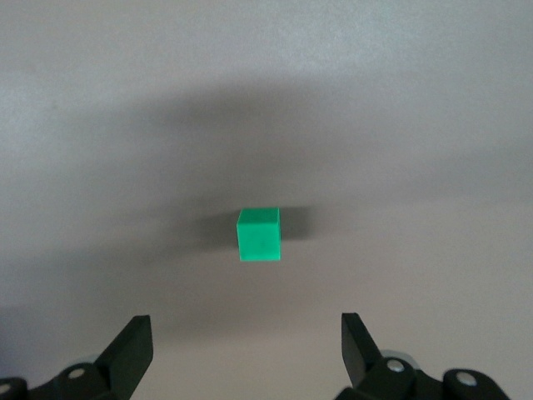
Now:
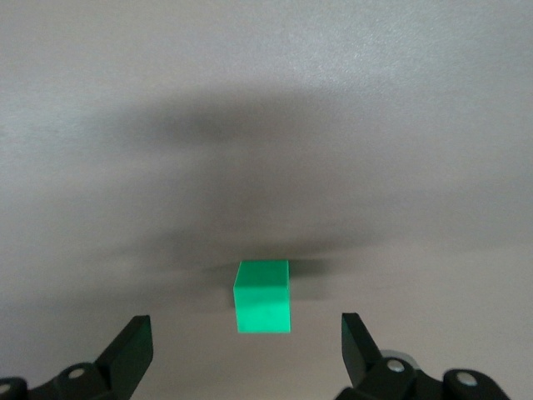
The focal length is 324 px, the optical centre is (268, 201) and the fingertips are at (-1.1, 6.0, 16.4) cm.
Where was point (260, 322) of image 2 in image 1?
[257, 252]
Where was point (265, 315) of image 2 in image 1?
[260, 246]
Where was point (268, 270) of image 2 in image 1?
[264, 214]
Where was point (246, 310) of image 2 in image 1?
[246, 242]
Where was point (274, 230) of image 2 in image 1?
[270, 184]
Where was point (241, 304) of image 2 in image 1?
[242, 237]
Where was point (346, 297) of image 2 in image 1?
[331, 238]
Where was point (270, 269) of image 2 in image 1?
[266, 213]
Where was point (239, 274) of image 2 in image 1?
[241, 216]
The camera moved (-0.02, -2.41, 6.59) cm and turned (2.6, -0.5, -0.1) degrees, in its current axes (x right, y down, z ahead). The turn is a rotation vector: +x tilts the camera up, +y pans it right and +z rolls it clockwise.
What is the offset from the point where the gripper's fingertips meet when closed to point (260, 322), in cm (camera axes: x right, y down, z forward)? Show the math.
Same point in image 1: (257, 252)
Lens distortion: small
Corrected for the turn = (257, 252) rotated by (-2.6, 0.5, 0.1) degrees = (260, 267)
Disparity in y = 267 - 322 = -55 px
Pixels from centre = 267 - 201 = 66 px
Depth = (focal length * move down - pixels from centre * move ahead) / disparity = (324 * (-2.41) - 66 * 6.59) / (-55) = (-780.84 - 434.94) / (-55) = -1215.78 / (-55) = 22.1 cm
Right of the camera = (x - centre x) * depth / focal length = (260 - 268) * 22.1 / 324 = -0.5 cm
Down from the camera = (y - centre y) * depth / focal length = (322 - 201) * 22.1 / 324 = 8.3 cm
Offset = (right, down, depth) - fingertips = (-0.5, 8.3, 22.1) - (-1.1, 6.0, 16.4) = (0.6, 2.3, 5.7) cm
Between the fingers? no
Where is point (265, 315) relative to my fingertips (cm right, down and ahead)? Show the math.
Same point in image 1: (260, 246)
Lens distortion: small
Corrected for the turn = (260, 246) rotated by (-2.6, 0.5, 0.1) degrees = (263, 261)
Disparity in y = 261 - 315 = -54 px
Pixels from centre = 261 - 201 = 60 px
Depth = (focal length * move down - pixels from centre * move ahead) / disparity = (324 * (-2.41) - 60 * 6.59) / (-54) = (-780.84 - 395.4) / (-54) = -1176.24 / (-54) = 21.8 cm
Right of the camera = (x - centre x) * depth / focal length = (265 - 268) * 21.8 / 324 = -0.2 cm
Down from the camera = (y - centre y) * depth / focal length = (315 - 201) * 21.8 / 324 = 7.7 cm
Offset = (right, down, depth) - fingertips = (-0.2, 7.7, 21.8) - (-1.1, 6.0, 16.4) = (0.9, 1.7, 5.4) cm
Between the fingers? no
